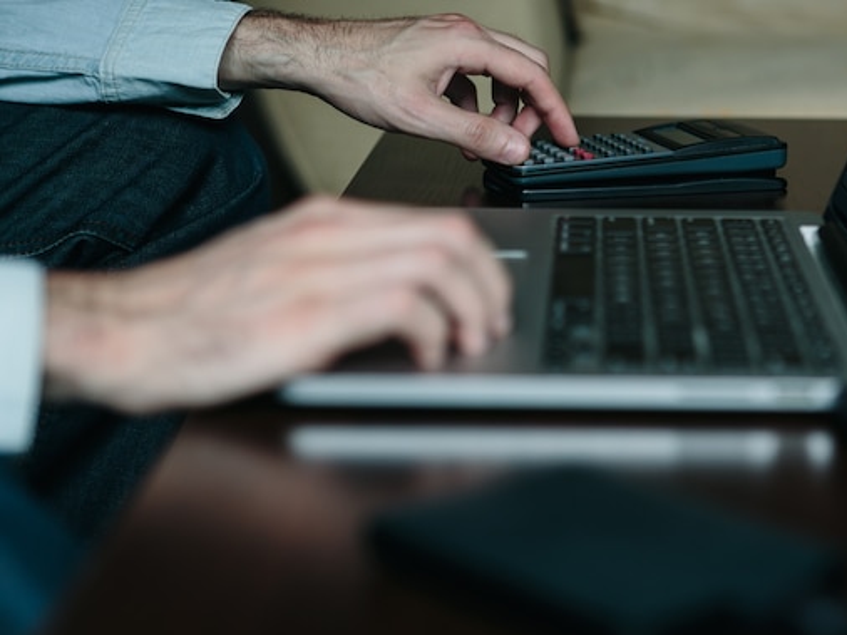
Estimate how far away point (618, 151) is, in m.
1.083
